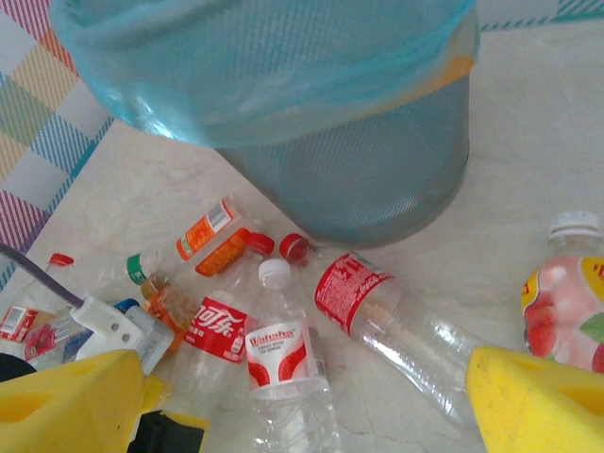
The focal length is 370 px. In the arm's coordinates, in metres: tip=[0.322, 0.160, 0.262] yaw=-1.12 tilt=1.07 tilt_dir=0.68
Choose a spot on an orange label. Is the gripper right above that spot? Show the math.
Orange label: pixel (233, 245)
Where the gripper would land: (425, 429)
Gap right in the image: about -0.166 m
Gap up in the image: about 0.181 m
Image right, in the arm's axes = (cos(yaw), sin(yaw)) = (cos(-1.12), sin(-1.12)) = (0.436, -0.900)
Image up, in the arm's axes = (-sin(yaw), cos(yaw)) = (0.900, 0.436)
Move = gap right * image right + gap up * image up = -0.166 * (0.436, -0.900) + 0.181 * (0.900, 0.436) = (0.091, 0.228) m
Target = tip + move = (0.322, 0.160) + (0.091, 0.228) = (0.413, 0.388) m
Length of the move = sqrt(0.091^2 + 0.228^2) = 0.245 m
Lined up (within 0.02 m)? 0.245 >= 0.02, so no
